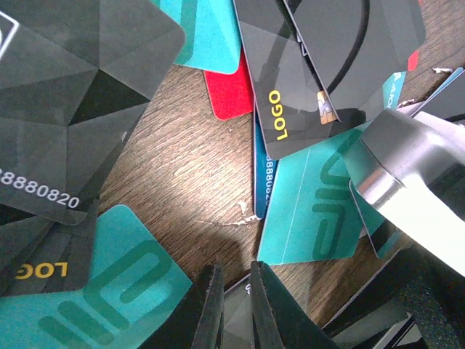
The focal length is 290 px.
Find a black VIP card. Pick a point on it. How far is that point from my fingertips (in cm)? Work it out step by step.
Where the fingertips would meet: at (237, 280), depth ≈ 9.5 cm
Black VIP card: at (57, 267), depth ≈ 7.1 cm
Ahead = object depth - fingertip depth = 7.1 - 9.5 = -2.4 cm
Right of the fingertips ≈ -4.5 cm
Down from the fingertips ≈ -1.2 cm
Total distance = √(ahead² + right² + down²) = √((-2.4)² + (-4.5)² + (-1.2)²) = 5.2 cm
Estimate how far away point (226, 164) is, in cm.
8.8
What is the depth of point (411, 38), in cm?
10.9
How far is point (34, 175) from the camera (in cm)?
6.2
